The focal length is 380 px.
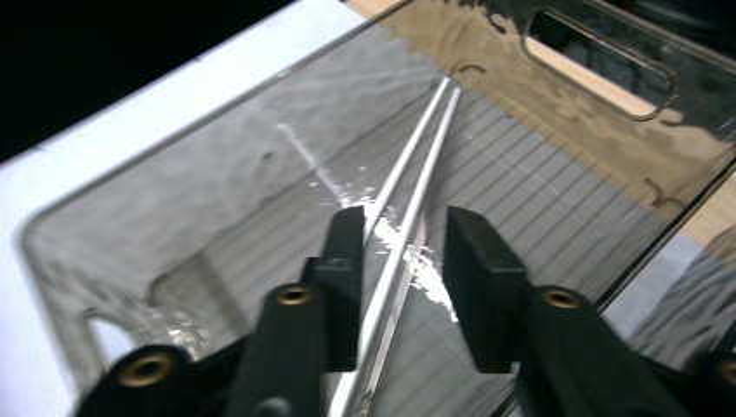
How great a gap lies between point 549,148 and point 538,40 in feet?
0.207

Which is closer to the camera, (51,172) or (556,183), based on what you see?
(556,183)

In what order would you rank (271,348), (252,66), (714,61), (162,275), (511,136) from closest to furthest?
(271,348)
(714,61)
(162,275)
(511,136)
(252,66)

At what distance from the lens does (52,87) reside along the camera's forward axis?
35.4 cm

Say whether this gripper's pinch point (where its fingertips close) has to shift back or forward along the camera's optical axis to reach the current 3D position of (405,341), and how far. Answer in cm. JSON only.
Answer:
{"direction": "forward", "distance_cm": 6.9}

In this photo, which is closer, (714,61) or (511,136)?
(714,61)

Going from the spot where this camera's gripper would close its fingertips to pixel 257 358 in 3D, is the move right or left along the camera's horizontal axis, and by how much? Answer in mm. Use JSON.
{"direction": "left", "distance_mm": 25}

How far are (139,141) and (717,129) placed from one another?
32.8 centimetres

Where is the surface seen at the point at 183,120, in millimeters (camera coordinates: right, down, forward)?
(-130, -62, 264)

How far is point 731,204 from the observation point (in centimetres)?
18.9

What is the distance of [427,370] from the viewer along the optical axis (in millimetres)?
174

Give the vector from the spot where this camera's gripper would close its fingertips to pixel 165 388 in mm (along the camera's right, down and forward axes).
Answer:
(-38, 19, -59)

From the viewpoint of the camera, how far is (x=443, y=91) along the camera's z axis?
0.256 m

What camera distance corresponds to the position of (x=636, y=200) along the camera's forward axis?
208 mm

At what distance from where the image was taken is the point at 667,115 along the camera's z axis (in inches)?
7.27

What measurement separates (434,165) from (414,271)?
68 millimetres

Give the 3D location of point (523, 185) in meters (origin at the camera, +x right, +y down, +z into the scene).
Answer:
(0.090, -0.014, 0.218)

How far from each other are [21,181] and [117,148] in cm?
6.2

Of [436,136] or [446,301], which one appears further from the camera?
[436,136]

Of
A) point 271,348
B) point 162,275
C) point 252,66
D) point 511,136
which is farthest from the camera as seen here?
point 252,66

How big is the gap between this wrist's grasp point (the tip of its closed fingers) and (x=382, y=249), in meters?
0.093

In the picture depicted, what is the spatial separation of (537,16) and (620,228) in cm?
12.6

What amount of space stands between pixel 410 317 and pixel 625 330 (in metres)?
0.101

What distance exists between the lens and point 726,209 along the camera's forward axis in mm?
190

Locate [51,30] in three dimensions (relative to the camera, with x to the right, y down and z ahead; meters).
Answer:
(-0.292, -0.164, 0.346)

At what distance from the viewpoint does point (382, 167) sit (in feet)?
0.756

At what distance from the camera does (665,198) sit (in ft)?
0.671
